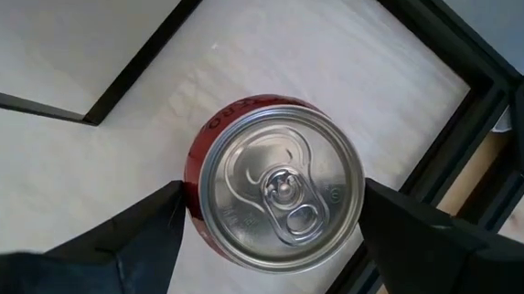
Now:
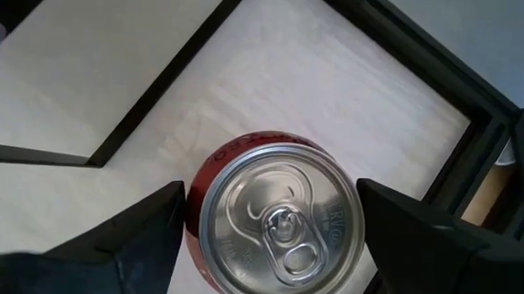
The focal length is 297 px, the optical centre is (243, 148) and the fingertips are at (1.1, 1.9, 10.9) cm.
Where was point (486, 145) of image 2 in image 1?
[485, 110]
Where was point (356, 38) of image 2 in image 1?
out of view
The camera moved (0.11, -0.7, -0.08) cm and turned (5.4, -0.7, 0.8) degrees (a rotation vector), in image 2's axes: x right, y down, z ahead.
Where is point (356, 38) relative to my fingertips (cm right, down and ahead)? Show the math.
Match in image 1: out of view, so can't triangulate
Depth ≈ 23.1 cm
Right of the camera = (x - centre x) × depth / focal length = (356 - 243) × 23.1 / 297 = 8.8 cm
Down from the camera = (y - centre y) × depth / focal length = (38 - 148) × 23.1 / 297 = -8.6 cm
From the fingertips = (right, down, depth) - fingertips = (8.8, -8.6, 23.1) - (1.1, 1.9, 10.9) = (7.7, -10.5, 12.2) cm
If I closed now, would that point be between the fingertips? no
